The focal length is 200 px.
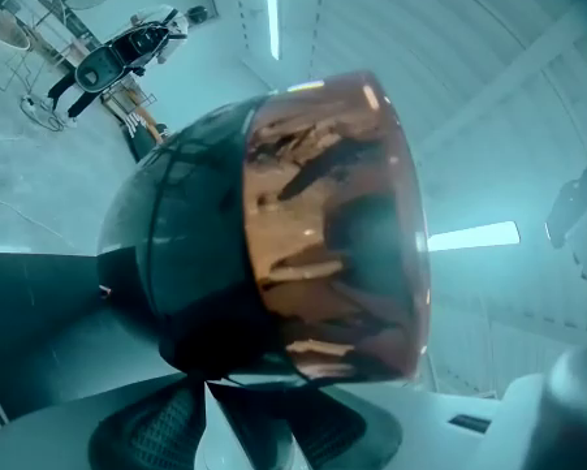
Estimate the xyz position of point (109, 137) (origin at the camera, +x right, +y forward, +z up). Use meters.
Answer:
(-2.311, 1.869, 1.466)

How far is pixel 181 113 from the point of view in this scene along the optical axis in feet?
10.395

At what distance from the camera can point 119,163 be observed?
1.807m

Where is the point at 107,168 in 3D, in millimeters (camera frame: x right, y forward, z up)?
(-1862, 1495, 809)

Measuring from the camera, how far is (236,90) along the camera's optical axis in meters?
3.367

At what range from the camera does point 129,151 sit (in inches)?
91.36

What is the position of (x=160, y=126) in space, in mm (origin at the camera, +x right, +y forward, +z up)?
(-2352, 3075, 2183)

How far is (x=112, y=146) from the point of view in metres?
1.838

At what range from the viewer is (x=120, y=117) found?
249.9cm

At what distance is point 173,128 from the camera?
3.126m

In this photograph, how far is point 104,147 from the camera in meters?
1.627

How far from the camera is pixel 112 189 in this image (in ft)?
4.671
